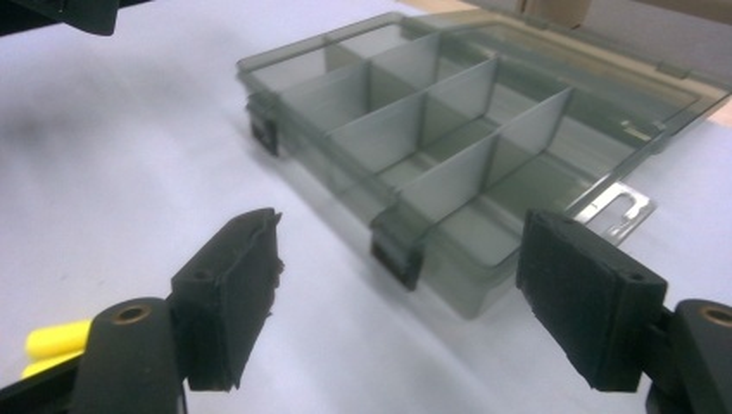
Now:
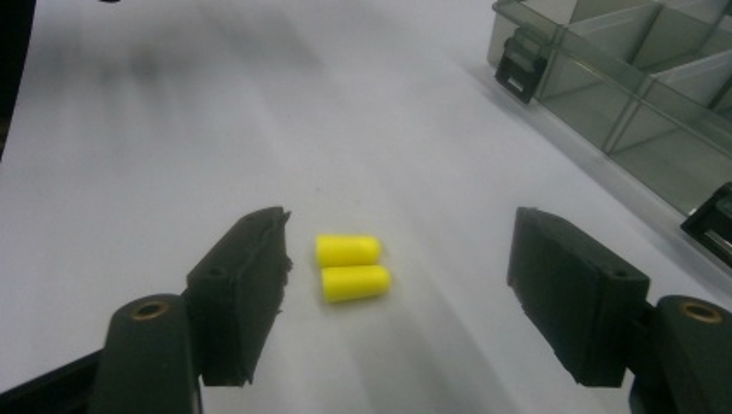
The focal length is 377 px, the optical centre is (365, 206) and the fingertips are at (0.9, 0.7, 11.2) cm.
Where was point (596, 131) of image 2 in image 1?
[325, 178]
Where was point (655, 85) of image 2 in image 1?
[328, 144]
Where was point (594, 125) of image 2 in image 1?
[320, 173]
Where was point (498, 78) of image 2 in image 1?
[255, 136]
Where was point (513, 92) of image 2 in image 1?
[267, 148]
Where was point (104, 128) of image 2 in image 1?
out of view
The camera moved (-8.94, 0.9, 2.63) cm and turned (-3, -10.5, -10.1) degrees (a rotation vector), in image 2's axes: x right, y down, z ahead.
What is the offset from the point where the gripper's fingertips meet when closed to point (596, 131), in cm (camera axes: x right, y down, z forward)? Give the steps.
Same point in image 1: (325, 178)
Lens distortion: small
With the camera's turn undone = (325, 178) rotated by (3, 10.5, 10.1) degrees = (401, 158)
Parallax in x = 401 - 596 = -195 px
Pixels from centre = 401 - 365 = 36 px
Depth = (focal length · move right - pixels from centre · move ahead) / parallax = (377 · (-8.94) - 36 · 2.63) / (-195) = (-3370.38 - 94.68) / (-195) = -3465.06 / (-195) = 17.8 cm
Right of the camera = (x - centre x) · depth / focal length = (596 - 365) · 17.8 / 377 = 10.9 cm
Down from the camera = (y - centre y) · depth / focal length = (131 - 206) · 17.8 / 377 = -3.5 cm
Offset = (right, down, depth) - fingertips = (10.9, -3.5, 17.8) - (0.9, 0.7, 11.2) = (10.0, -4.2, 6.6) cm
Between the fingers? no
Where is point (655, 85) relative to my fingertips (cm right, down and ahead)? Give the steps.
Same point in image 1: (328, 144)
Lens distortion: small
With the camera's turn undone = (328, 144) rotated by (3, 10.5, 10.1) degrees = (410, 124)
Parallax in x = 410 - 655 = -245 px
Pixels from centre = 410 - 365 = 45 px
Depth = (focal length · move right - pixels from centre · move ahead) / parallax = (377 · (-8.94) - 45 · 2.63) / (-245) = (-3370.38 - 118.35) / (-245) = -3488.73 / (-245) = 14.2 cm
Right of the camera = (x - centre x) · depth / focal length = (655 - 365) · 14.2 / 377 = 10.9 cm
Down from the camera = (y - centre y) · depth / focal length = (85 - 206) · 14.2 / 377 = -4.6 cm
Offset = (right, down, depth) - fingertips = (10.9, -4.6, 14.2) - (0.9, 0.7, 11.2) = (10.0, -5.3, 3.0) cm
Between the fingers? no
